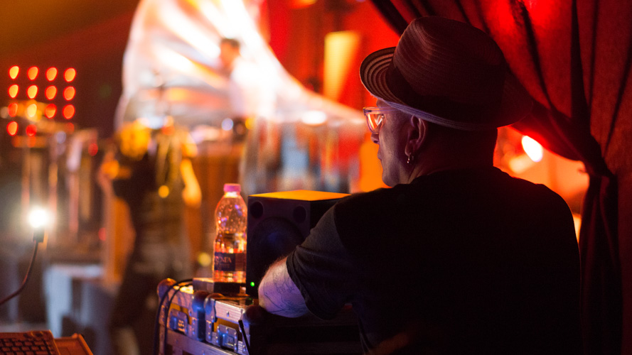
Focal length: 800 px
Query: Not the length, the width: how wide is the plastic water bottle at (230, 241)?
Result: Roughly 0.2 ft
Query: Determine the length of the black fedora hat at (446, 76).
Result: Roughly 0.8 ft
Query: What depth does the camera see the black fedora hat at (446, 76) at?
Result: Roughly 3.9 ft
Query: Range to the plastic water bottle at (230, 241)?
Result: Roughly 5.8 ft
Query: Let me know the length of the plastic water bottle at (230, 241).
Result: Roughly 0.8 ft
